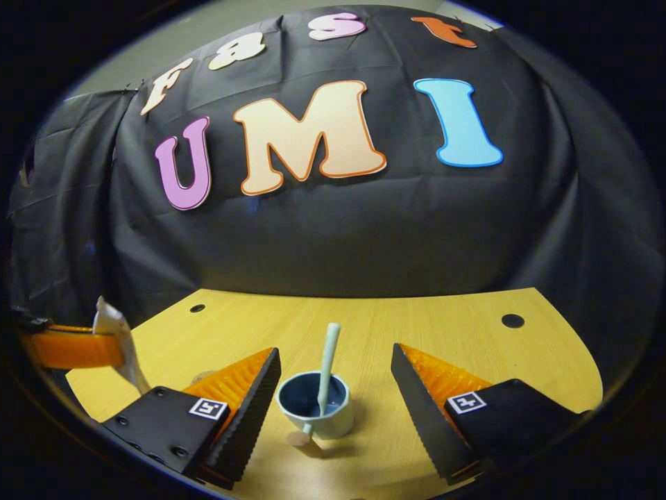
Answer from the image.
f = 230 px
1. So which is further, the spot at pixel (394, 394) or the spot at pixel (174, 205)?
spot at pixel (174, 205)
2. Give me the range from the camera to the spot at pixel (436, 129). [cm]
38.8
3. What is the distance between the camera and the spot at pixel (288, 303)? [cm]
58.7
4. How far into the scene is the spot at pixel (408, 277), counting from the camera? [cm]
52.0
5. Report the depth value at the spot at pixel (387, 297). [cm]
55.0
